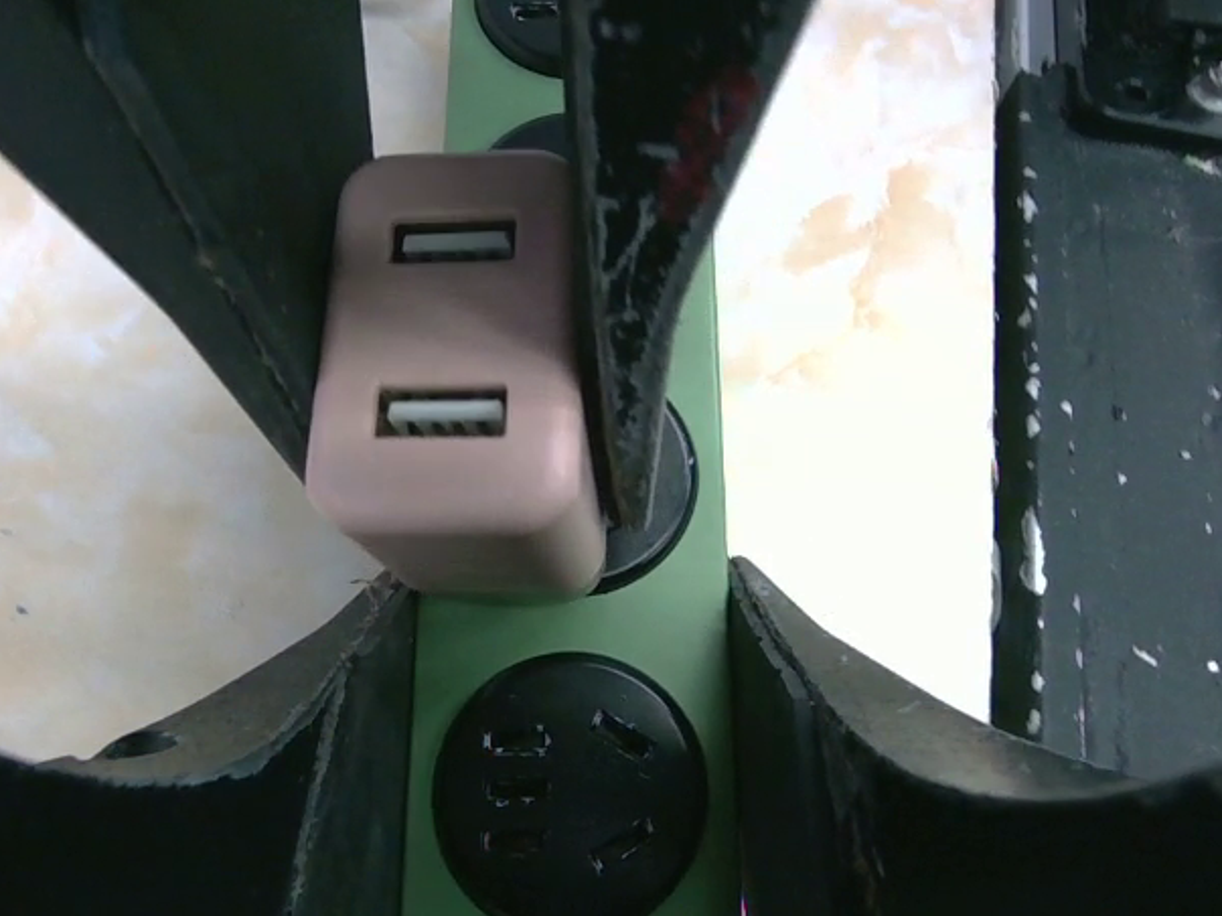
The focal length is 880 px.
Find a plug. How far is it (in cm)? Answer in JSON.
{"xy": [452, 386], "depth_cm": 8.1}
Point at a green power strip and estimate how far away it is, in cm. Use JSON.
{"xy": [574, 629], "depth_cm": 12.4}
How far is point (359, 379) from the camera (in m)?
0.082
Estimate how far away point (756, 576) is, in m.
0.135
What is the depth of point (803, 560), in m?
0.180
